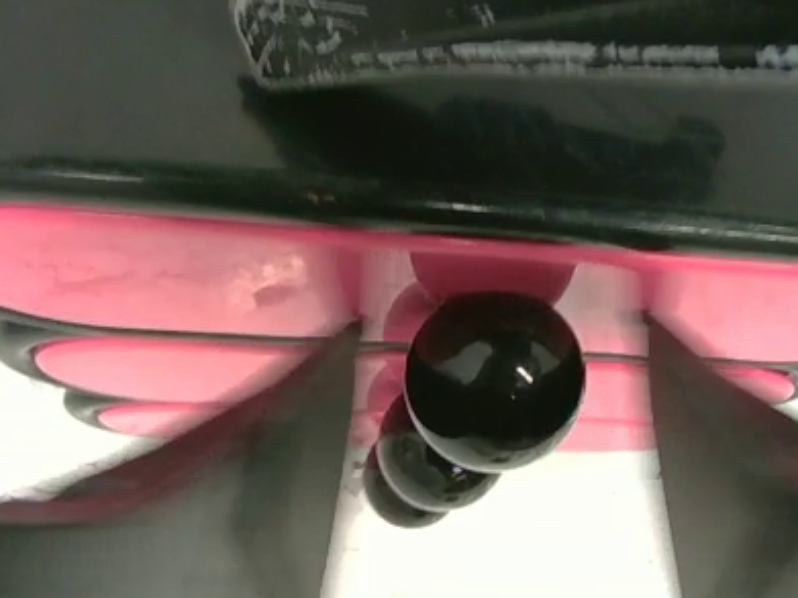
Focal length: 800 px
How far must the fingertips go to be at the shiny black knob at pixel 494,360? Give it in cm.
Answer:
Around 2.3 cm.
